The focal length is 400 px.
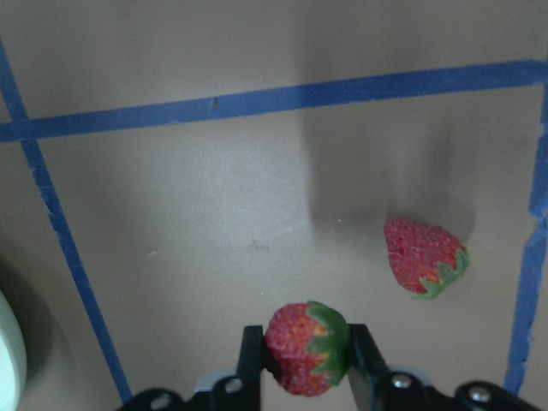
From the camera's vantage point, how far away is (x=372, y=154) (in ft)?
0.567

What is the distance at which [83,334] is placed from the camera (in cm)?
24.6

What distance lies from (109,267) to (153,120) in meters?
0.091

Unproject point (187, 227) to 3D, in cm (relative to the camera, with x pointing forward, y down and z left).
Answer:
(20.3, 1.0, 4.5)

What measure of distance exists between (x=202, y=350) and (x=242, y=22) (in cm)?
18.0

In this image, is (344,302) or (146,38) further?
(344,302)

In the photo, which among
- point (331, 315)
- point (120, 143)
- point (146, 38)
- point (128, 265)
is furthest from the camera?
point (128, 265)

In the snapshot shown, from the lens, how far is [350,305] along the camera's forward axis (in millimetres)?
207

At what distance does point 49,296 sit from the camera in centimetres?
23.7

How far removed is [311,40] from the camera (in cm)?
15.8

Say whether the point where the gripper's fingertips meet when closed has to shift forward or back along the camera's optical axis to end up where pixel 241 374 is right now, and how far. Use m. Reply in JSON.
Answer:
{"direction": "back", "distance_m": 0.041}

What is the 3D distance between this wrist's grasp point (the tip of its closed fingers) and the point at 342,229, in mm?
59

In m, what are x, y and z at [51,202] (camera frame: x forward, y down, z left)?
(0.210, -0.003, 0.118)

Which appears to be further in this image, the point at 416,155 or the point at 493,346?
the point at 493,346

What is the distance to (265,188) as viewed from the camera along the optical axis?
18.7cm

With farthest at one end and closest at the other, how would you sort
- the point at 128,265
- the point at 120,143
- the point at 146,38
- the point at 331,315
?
the point at 128,265, the point at 120,143, the point at 146,38, the point at 331,315

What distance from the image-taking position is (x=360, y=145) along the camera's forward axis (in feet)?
0.564

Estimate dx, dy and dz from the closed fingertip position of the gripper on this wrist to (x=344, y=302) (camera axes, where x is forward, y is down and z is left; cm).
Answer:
(4.6, -0.8, -2.4)

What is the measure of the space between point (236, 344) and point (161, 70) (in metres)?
0.153

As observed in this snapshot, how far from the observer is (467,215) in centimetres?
17.8

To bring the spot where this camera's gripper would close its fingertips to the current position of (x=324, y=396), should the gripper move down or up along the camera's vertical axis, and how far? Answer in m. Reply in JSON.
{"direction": "down", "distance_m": 0.054}

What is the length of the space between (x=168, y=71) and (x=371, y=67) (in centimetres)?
8.6

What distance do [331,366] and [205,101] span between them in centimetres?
11.9

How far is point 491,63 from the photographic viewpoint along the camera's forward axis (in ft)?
0.498

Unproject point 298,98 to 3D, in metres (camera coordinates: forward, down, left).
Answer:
(0.168, -0.046, -0.010)

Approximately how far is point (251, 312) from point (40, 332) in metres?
0.141

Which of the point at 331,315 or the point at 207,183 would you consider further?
the point at 207,183
